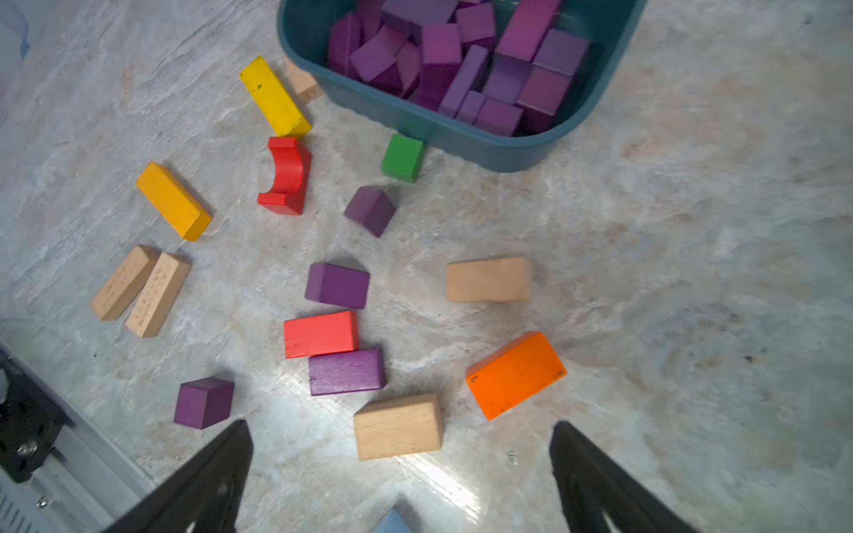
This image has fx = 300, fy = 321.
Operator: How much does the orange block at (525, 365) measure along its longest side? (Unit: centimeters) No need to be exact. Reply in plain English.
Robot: Looks like 6 centimeters.
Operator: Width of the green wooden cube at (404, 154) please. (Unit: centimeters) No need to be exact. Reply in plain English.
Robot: Approximately 3 centimeters.
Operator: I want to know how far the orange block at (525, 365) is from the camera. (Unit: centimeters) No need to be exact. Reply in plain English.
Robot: 21 centimeters, roughly.
